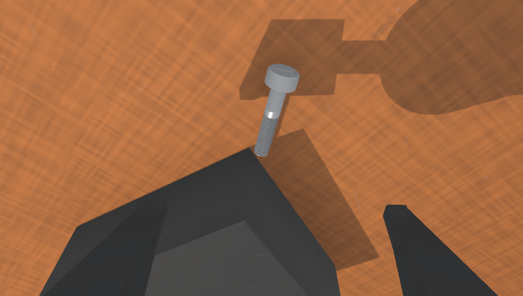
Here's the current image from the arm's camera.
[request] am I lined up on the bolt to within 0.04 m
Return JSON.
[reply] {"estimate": true}
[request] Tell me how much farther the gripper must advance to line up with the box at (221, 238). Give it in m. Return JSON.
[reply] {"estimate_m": 0.008}
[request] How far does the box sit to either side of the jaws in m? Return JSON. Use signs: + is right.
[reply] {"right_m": -0.024}
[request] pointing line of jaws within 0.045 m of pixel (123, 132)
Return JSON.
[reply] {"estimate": false}
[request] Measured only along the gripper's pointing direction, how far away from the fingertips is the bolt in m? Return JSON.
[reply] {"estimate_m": 0.050}
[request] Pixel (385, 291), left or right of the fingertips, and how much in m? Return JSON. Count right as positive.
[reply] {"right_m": 0.091}
